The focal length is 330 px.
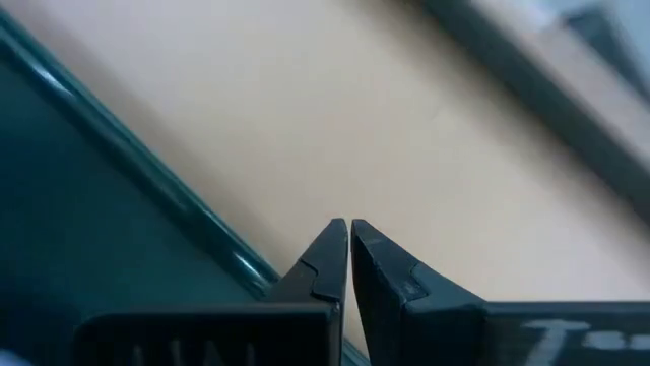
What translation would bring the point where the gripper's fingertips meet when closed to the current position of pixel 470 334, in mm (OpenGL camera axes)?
(8, 0, 68)

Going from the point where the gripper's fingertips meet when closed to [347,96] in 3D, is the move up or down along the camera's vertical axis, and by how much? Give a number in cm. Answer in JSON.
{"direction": "up", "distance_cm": 6.5}

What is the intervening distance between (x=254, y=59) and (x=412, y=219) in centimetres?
11.9

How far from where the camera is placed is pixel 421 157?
0.180m

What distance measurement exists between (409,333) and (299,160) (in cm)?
12.6

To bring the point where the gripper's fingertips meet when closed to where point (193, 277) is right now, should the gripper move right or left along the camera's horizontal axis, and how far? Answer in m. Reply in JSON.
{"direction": "left", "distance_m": 0.072}

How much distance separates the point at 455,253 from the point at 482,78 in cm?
9.7

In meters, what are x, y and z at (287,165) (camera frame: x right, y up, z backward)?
(-0.019, 0.010, -0.175)

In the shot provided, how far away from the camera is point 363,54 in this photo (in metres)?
0.174

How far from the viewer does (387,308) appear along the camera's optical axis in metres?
0.070

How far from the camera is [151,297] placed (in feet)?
0.508

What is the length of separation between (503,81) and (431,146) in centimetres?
5.4

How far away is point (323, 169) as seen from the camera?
0.578 feet

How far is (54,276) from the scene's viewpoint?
5.97 inches

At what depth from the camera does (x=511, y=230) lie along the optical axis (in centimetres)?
18.6

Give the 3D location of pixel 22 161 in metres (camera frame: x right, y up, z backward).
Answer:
(-0.136, 0.010, -0.148)

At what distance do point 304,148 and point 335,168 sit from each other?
0.020 metres

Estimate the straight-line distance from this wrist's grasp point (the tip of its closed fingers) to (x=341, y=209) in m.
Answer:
0.069

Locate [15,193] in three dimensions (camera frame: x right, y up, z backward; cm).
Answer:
(-13.9, -0.4, -14.8)

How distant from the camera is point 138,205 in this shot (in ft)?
0.499

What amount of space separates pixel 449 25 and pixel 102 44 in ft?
0.583

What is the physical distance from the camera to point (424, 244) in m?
0.183
